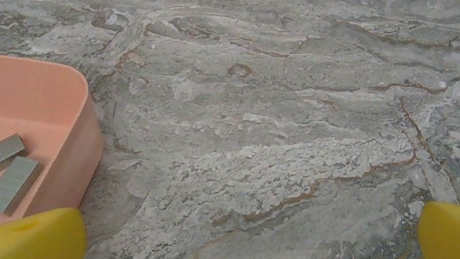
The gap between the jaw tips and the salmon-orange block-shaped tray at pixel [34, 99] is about 5.4 inches.
